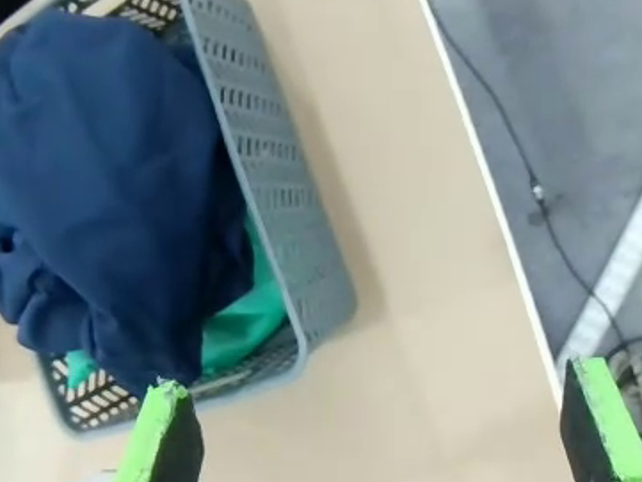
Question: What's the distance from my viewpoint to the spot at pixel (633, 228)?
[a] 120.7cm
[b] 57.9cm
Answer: [a] 120.7cm

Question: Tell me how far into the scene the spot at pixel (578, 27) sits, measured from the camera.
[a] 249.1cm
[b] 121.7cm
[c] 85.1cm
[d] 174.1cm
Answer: [b] 121.7cm

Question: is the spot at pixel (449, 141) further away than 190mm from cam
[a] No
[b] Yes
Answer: [b] Yes

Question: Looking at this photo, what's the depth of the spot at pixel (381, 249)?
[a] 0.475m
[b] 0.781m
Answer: [a] 0.475m

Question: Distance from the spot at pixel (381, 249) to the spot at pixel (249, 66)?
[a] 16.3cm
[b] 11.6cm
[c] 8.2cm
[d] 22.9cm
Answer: [a] 16.3cm

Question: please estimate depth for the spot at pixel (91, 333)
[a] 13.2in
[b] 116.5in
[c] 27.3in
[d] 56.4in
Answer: [a] 13.2in

